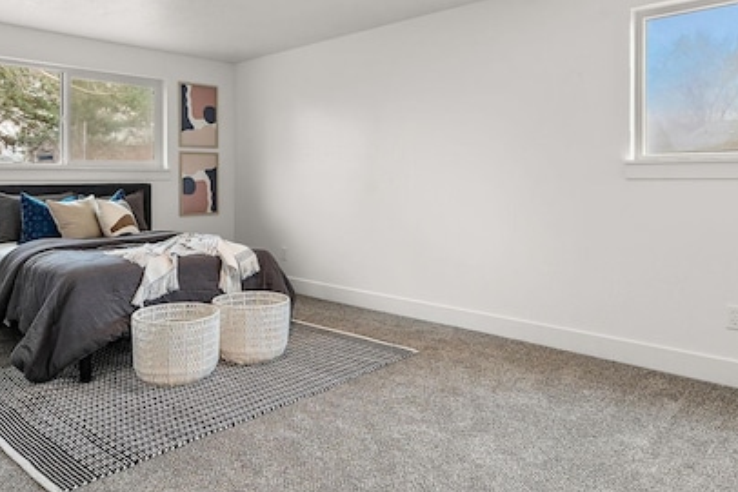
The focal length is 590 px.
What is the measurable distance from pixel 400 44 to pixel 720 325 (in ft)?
9.41

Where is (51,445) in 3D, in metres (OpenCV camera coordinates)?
(-1.27, 0.79, 2.36)

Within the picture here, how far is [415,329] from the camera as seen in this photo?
14.0 ft

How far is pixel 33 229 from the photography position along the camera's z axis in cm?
425

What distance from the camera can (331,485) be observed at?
2134mm

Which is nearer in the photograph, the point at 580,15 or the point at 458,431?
the point at 458,431

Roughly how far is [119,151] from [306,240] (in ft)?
6.26

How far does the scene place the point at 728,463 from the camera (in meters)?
2.36

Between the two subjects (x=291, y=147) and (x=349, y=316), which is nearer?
(x=349, y=316)

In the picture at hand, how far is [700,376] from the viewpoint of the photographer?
10.8 ft

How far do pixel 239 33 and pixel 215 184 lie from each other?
68.0 inches

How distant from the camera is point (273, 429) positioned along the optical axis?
257 centimetres

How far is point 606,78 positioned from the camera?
3.48m

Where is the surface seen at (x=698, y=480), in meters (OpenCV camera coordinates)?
(1.17, 0.83, 2.23)

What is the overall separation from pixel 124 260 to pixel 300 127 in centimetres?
256

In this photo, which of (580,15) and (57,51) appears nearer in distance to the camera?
(580,15)

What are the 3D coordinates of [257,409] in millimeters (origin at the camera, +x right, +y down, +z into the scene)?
(-521, 748, 2765)

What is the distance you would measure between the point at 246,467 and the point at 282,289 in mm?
1820

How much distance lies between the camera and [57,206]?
4.29 metres

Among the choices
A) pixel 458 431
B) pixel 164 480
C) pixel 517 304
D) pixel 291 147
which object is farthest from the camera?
pixel 291 147

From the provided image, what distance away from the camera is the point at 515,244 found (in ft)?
13.1

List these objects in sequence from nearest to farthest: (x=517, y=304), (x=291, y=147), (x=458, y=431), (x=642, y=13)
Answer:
(x=458, y=431)
(x=642, y=13)
(x=517, y=304)
(x=291, y=147)

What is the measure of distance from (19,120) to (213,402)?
329cm
